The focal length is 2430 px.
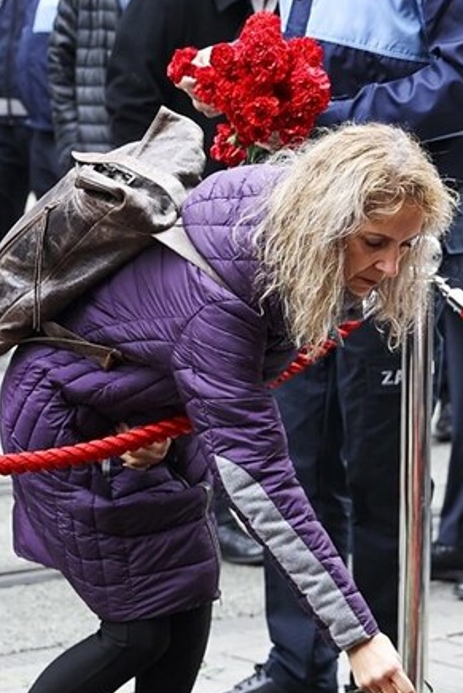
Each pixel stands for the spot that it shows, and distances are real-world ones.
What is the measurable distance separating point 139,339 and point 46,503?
45cm

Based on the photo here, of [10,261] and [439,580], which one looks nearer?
[10,261]

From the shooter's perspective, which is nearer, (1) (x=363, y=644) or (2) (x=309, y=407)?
(1) (x=363, y=644)

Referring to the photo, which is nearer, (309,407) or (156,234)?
(156,234)

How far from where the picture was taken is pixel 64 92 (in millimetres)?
9600

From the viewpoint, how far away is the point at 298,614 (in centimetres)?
595

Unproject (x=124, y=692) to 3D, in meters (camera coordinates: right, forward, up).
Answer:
(-0.28, 6.34, -0.91)

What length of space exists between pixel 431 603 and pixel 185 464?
2.73 m

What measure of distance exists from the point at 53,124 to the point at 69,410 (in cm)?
559

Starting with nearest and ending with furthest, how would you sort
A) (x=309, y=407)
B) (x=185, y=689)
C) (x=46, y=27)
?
(x=185, y=689), (x=309, y=407), (x=46, y=27)

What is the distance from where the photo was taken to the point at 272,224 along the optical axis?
162 inches

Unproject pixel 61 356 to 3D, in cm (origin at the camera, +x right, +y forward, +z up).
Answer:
(-32, 464, -2)

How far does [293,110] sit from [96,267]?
0.65 metres

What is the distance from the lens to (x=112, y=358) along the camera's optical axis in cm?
455

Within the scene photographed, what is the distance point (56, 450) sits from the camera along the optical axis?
15.0 feet

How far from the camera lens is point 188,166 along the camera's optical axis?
4.71 metres

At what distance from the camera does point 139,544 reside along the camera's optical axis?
4.67 m

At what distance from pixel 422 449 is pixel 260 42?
0.97 metres

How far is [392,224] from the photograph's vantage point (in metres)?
4.06

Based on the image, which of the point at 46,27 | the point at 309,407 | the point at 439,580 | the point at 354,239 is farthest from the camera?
the point at 46,27

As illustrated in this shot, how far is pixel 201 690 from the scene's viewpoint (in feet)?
20.7

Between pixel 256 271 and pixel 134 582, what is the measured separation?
2.54ft

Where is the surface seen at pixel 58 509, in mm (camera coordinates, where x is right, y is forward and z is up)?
(-335, 4688, -315)
